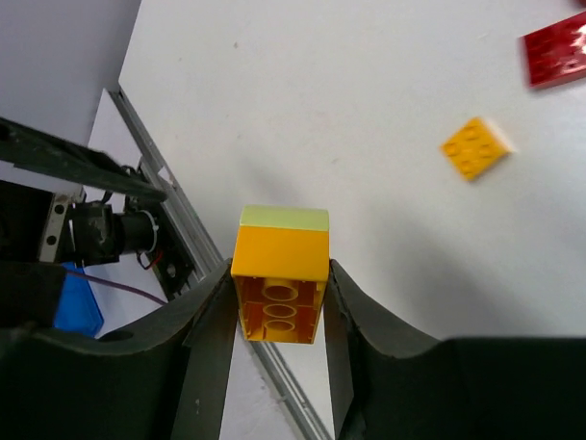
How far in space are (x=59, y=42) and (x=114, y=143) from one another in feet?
0.568

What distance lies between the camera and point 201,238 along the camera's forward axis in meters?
0.518

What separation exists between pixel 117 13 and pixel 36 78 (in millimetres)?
173

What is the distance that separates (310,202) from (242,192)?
105mm

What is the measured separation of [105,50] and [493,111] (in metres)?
0.645

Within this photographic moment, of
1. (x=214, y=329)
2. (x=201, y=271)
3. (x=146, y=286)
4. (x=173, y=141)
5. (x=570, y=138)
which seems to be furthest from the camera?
(x=146, y=286)

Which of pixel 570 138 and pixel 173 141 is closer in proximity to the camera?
pixel 570 138

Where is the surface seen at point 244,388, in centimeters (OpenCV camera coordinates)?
(-6.0, 20.9, 46.4)

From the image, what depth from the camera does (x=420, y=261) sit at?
30.1cm

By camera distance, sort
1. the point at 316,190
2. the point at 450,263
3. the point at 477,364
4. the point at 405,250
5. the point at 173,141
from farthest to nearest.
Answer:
1. the point at 173,141
2. the point at 316,190
3. the point at 405,250
4. the point at 450,263
5. the point at 477,364

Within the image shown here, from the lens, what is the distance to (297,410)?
409 mm

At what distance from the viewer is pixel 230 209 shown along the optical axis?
0.466 m

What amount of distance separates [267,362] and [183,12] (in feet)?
1.538

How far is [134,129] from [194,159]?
0.628 feet

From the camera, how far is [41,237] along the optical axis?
235mm

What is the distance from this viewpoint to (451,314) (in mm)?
286

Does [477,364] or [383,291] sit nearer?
[477,364]

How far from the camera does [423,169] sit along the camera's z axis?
29.5 cm

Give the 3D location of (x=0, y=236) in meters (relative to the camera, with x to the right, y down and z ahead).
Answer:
(-0.167, 0.009, 0.215)

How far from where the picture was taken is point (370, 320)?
0.086m

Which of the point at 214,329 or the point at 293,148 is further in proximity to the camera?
the point at 293,148

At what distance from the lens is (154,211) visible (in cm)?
57.1

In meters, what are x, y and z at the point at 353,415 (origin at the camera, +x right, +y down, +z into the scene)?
(0.011, 0.036, 0.069)
